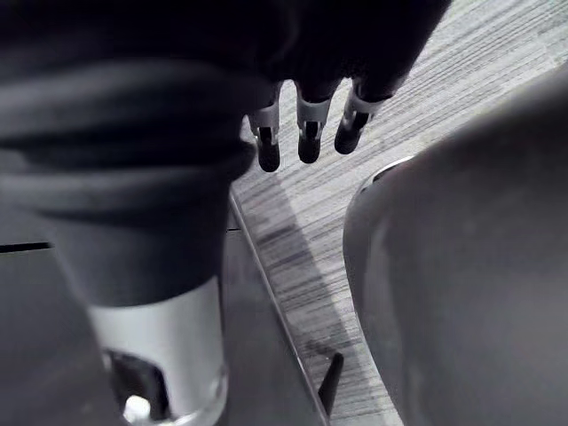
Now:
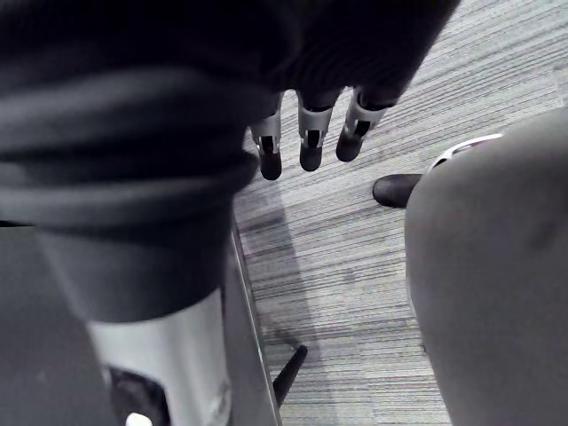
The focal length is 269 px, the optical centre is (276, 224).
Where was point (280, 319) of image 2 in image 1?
[309, 329]
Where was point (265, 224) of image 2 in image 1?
[278, 233]
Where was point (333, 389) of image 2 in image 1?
[377, 395]
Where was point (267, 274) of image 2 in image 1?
[288, 285]
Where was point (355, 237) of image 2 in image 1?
hidden
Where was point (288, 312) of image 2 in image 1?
[316, 321]
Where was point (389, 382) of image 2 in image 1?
hidden
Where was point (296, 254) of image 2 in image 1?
[315, 258]
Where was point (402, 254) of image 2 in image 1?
hidden
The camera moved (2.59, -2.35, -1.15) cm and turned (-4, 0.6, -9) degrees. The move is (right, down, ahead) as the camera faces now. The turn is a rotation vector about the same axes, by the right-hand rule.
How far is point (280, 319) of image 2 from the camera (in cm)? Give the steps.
Match in image 1: (309, 329)
Lens distortion: small
With the camera's turn undone = (309, 329) rotated by (4, -0.6, 9) degrees = (290, 311)
Disparity in x = 290 - 280 = 10 px
Pixels from centre = 290 - 276 = 14 px
Depth = (focal length * move right - pixels from centre * move ahead) / disparity = (269 * 2.59 - 14 * (-1.15)) / 10 = (696.71 - (-16.1)) / 10 = 712.81 / 10 = 71.3 cm
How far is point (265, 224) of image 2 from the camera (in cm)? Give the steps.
Match in image 1: (278, 233)
Lens distortion: small
With the camera's turn undone = (278, 233) rotated by (4, -0.6, 9) degrees = (275, 214)
Disparity in x = 275 - 265 = 10 px
Pixels from centre = 275 - 276 = -1 px
Depth = (focal length * move right - pixels from centre * move ahead) / disparity = (269 * 2.59 - (-1) * (-1.15)) / 10 = (696.71 - 1.15) / 10 = 695.56 / 10 = 69.6 cm
